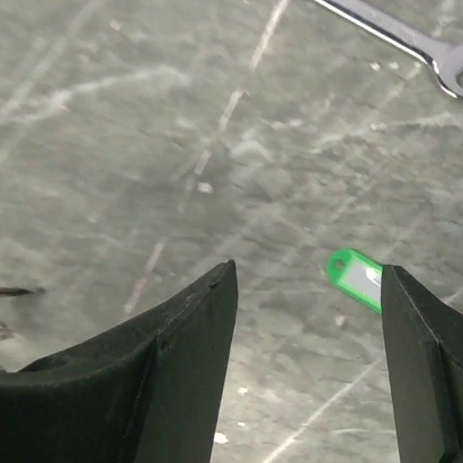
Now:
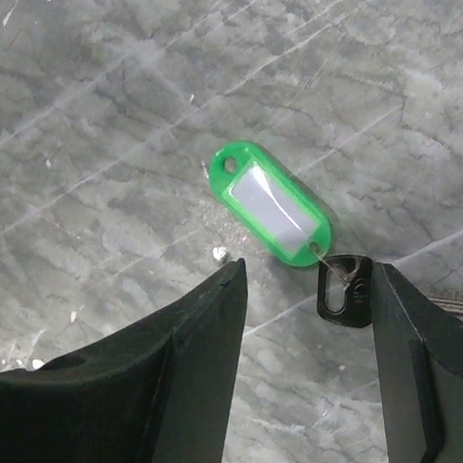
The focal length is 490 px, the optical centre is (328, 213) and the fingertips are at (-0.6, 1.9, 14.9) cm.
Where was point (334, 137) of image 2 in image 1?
[396, 234]
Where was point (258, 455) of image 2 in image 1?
[394, 458]
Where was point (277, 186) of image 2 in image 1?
[373, 271]
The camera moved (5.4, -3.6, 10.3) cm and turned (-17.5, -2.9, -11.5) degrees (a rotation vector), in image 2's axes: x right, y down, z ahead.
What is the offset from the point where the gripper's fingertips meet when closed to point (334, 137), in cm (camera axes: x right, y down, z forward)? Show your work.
Match in image 1: (396, 234)
Lens distortion: small
With the camera's turn undone = (396, 234) rotated by (17.5, 2.9, 11.5) degrees = (434, 98)
Disparity in x = 434 - 334 = 100 px
Pixels from centre = 434 - 328 = 106 px
Depth = (focal length · move right - pixels from centre · move ahead) / disparity = (490 · 5.4 - 106 · 10.3) / 100 = (2646 - 1091.8) / 100 = 1554.2 / 100 = 15.5 cm
Right of the camera = (x - centre x) · depth / focal length = (334 - 328) · 15.5 / 490 = 0.2 cm
Down from the camera = (y - centre y) · depth / focal length = (137 - 213) · 15.5 / 490 = -2.4 cm
From the fingertips = (right, down, depth) - fingertips = (0.2, -2.4, 15.5) - (-0.6, 1.9, 14.9) = (0.8, -4.3, 0.6) cm
Between the fingers? no
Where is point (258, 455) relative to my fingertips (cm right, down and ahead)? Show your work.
Match in image 1: (394, 458)
Lens distortion: small
With the camera's turn undone = (394, 458) rotated by (17.5, 2.9, 11.5) degrees = (380, 302)
Disparity in y = 302 - 455 = -153 px
Pixels from centre = 302 - 213 = 89 px
Depth = (focal length · move down - pixels from centre · move ahead) / disparity = (490 · (-3.6) - 89 · 10.3) / (-153) = (-1764 - 916.7) / (-153) = -2680.7 / (-153) = 17.5 cm
Right of the camera = (x - centre x) · depth / focal length = (258 - 328) · 17.5 / 490 = -2.5 cm
Down from the camera = (y - centre y) · depth / focal length = (455 - 213) · 17.5 / 490 = 8.6 cm
From the fingertips = (right, down, depth) - fingertips = (-2.5, 8.6, 17.5) - (-0.6, 1.9, 14.9) = (-1.9, 6.7, 2.6) cm
Between the fingers? no
